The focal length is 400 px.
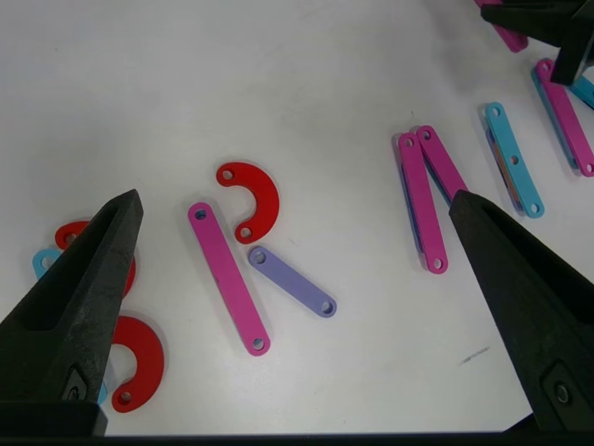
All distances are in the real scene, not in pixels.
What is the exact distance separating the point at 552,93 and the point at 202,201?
37.0 cm

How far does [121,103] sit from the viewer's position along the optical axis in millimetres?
316

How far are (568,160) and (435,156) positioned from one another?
0.16 m

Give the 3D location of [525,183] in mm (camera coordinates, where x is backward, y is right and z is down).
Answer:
(-400, 219, -39)

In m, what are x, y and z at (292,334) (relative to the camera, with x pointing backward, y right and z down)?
(-0.334, -0.004, 0.092)

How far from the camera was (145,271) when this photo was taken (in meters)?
0.31

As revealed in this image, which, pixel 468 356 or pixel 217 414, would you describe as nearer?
pixel 217 414

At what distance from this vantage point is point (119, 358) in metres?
0.30

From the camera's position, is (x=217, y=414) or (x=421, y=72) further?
(x=421, y=72)

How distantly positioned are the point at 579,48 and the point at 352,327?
26.3cm

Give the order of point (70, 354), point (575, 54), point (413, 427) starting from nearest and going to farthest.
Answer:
point (70, 354) < point (575, 54) < point (413, 427)

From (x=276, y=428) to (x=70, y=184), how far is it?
0.25 metres

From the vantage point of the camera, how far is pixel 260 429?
0.32 m

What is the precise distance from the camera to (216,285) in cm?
32.1

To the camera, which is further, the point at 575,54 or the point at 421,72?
the point at 421,72

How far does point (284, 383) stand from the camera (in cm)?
32.8

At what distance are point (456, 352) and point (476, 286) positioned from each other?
64 mm

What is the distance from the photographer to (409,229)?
373 mm

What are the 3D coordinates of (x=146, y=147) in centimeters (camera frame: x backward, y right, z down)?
(-31.8, -12.3, -6.2)

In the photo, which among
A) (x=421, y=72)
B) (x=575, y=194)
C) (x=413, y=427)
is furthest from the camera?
(x=575, y=194)

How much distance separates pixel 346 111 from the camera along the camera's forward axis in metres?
0.37

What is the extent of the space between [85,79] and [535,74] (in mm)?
436

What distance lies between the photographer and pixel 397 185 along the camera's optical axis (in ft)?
1.23
